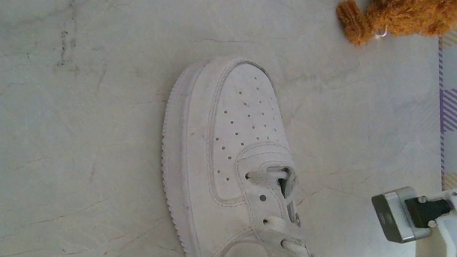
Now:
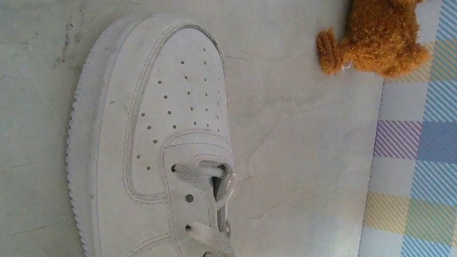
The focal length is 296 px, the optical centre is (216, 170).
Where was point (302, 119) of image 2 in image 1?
[334, 97]
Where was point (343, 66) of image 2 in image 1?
[377, 35]
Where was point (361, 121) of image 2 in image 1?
[415, 93]
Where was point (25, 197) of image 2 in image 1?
[43, 189]
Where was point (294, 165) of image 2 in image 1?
[333, 146]
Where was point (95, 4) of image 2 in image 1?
[85, 10]
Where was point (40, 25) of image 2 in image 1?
[38, 35]
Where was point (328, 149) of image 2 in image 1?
[376, 127]
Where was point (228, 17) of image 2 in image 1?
[225, 3]
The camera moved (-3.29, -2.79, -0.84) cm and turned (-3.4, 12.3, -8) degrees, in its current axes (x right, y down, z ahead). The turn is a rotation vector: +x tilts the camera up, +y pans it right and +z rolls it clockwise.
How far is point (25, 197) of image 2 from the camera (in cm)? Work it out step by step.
Match in image 1: (43, 189)
Lens distortion: small
Corrected for the turn = (43, 189) rotated by (3.4, -12.3, 8) degrees = (-56, 140)
Disparity in x = -56 - 25 = -81 px
Pixels from centre = -56 - 216 = -272 px
Depth = (focal length * move right - pixels from centre * move ahead) / disparity = (296 * (-3.29) - (-272) * (-0.84)) / (-81) = (-973.84 - 228.48) / (-81) = -1202.32 / (-81) = 14.8 cm
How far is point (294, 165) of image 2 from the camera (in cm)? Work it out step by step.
Match in image 1: (333, 146)
Lens distortion: small
Corrected for the turn = (333, 146) rotated by (3.4, -12.3, 8) degrees = (268, 142)
Disparity in x = 268 - 294 = -26 px
Pixels from centre = 268 - 216 = 52 px
Depth = (focal length * move right - pixels from centre * move ahead) / disparity = (296 * (-3.29) - 52 * (-0.84)) / (-26) = (-973.84 - (-43.68)) / (-26) = -930.16 / (-26) = 35.8 cm
